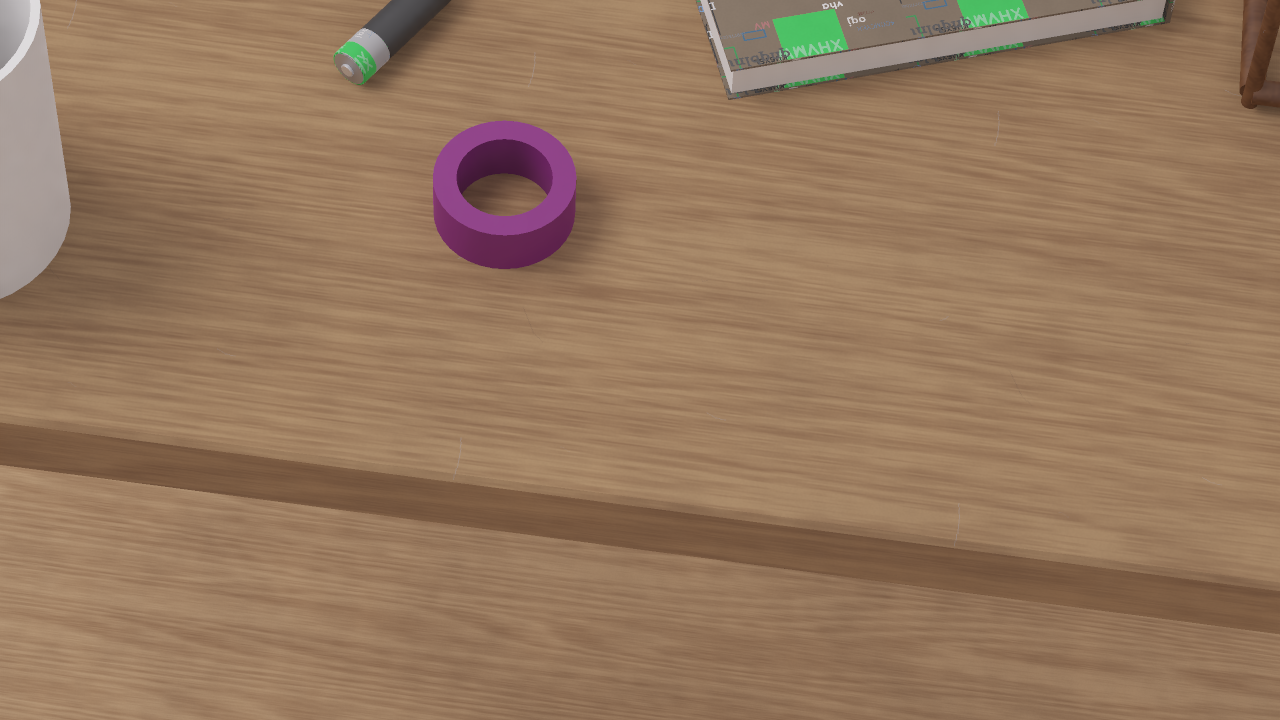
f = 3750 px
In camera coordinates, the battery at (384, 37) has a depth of 4 ft.
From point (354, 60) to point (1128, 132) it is 1 ft.
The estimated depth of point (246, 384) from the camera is 4 ft.
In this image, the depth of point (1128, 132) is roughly 4 ft.
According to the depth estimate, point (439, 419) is 4 ft from the camera.
